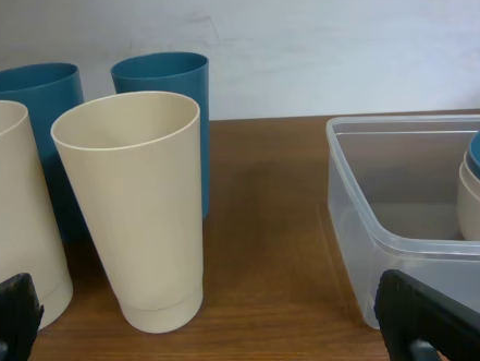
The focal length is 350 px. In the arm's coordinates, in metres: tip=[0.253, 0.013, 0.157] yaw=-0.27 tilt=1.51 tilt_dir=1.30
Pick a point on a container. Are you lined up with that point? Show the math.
Container: at (397, 154)
Going straight down, the gripper lands: below the image
Offset right in the image ≈ 0.188 m
Offset up in the image ≈ 0.254 m
Image right, in the arm's axes = (cos(yaw), sin(yaw)) = (cos(-0.27), sin(-0.27)) = (0.964, -0.267)
Image up, in the arm's axes = (-sin(yaw), cos(yaw)) = (0.267, 0.964)
Move = offset right × image right + offset up × image up = 0.188 × (0.964, -0.267) + 0.254 × (0.267, 0.964) = (0.249, 0.195) m
New position = tip + move = (0.253, 0.013) + (0.249, 0.195) = (0.502, 0.208) m
Length of the move = √(0.249² + 0.195²) = 0.316 m
Lined up (within 0.02 m)? 0.316 ≥ 0.02, so no
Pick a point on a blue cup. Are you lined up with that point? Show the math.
Blue cup: at (41, 86)
Going straight down, the gripper lands: below the image
Offset right in the image ≈ -0.135 m
Offset up in the image ≈ 0.211 m
Image right, in the arm's axes = (cos(yaw), sin(yaw)) = (cos(-0.27), sin(-0.27)) = (0.964, -0.267)
Image up, in the arm's axes = (-sin(yaw), cos(yaw)) = (0.267, 0.964)
Move = offset right × image right + offset up × image up = -0.135 × (0.964, -0.267) + 0.211 × (0.267, 0.964) = (-0.074, 0.239) m
New position = tip + move = (0.253, 0.013) + (-0.074, 0.239) = (0.179, 0.252) m
Length of the move = √((-0.074)² + 0.239²) = 0.250 m
Lined up (within 0.02 m)? 0.250 ≥ 0.02, so no
